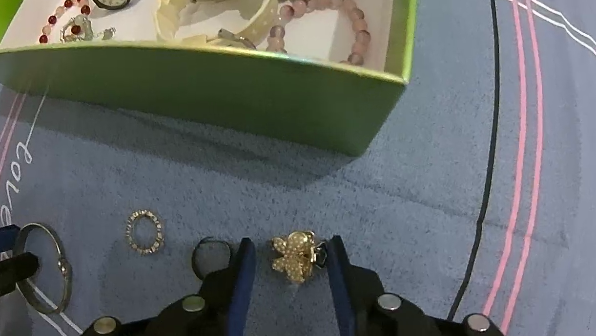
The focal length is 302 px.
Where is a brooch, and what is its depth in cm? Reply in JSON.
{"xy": [295, 256], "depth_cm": 12.5}
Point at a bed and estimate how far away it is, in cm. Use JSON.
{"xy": [541, 223], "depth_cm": 12.2}
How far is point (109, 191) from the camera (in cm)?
14.4
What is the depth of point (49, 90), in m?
0.145
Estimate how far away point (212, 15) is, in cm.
15.8
